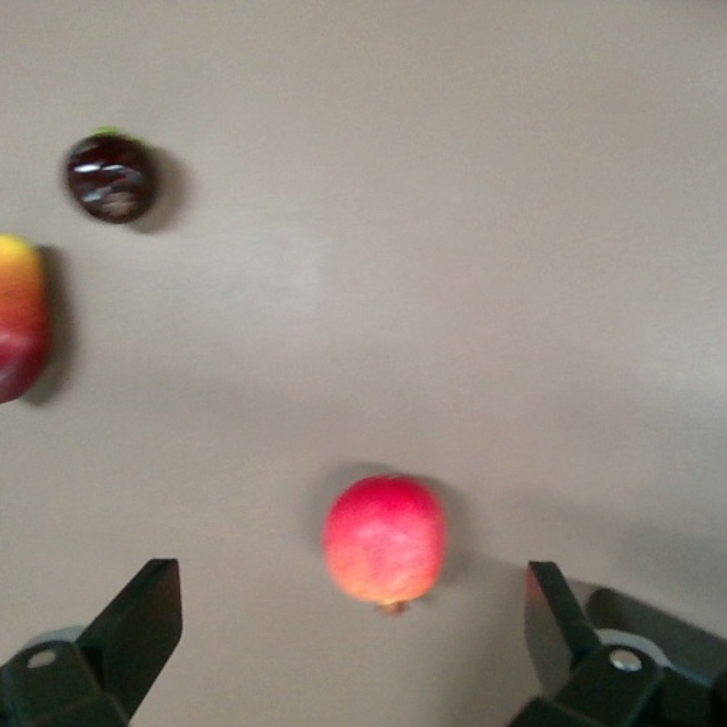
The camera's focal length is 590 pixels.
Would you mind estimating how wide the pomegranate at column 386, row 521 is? approx. 7.2 centimetres
